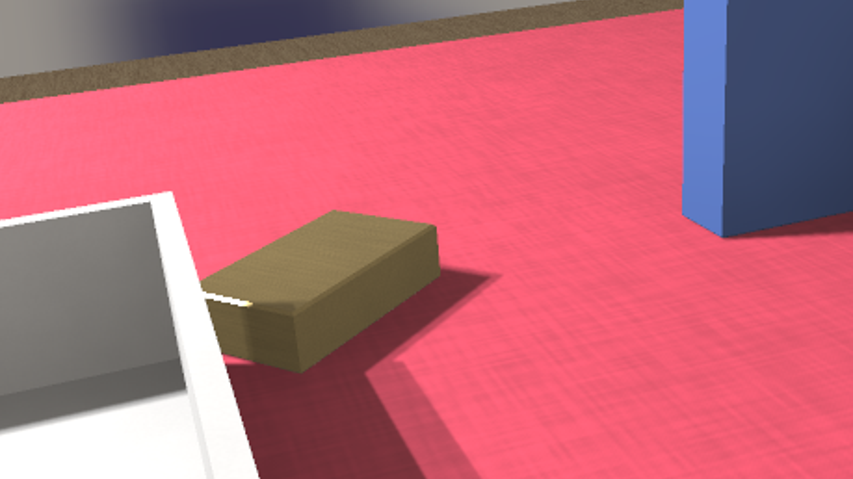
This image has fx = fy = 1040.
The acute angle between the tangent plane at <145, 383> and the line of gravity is 90 degrees.
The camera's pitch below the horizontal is 21 degrees.
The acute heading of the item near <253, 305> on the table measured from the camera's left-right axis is 57 degrees.
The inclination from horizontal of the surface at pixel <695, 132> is 90 degrees.
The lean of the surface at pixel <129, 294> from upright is 0 degrees.
